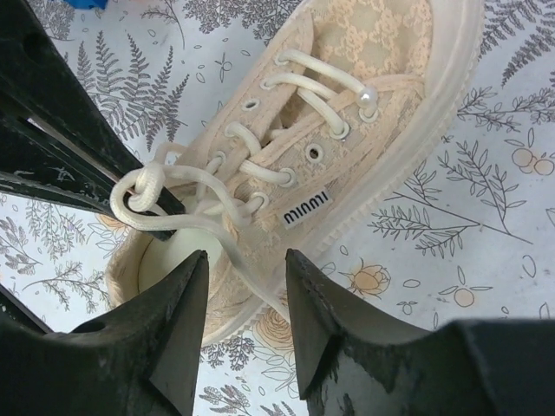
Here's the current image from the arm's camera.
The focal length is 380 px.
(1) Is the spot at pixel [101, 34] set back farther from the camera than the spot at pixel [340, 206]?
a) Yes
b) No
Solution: a
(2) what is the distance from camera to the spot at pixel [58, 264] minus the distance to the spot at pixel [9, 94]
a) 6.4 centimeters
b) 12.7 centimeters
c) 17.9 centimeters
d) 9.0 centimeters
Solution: c
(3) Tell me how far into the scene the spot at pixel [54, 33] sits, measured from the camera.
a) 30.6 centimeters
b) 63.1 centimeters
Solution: a
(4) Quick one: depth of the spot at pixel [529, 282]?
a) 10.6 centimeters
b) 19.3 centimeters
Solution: b
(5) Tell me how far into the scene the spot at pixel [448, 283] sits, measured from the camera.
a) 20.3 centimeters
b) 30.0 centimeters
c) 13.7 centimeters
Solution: a
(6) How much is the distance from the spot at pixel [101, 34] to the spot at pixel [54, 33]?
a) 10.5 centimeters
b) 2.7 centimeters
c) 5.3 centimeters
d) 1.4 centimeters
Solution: c
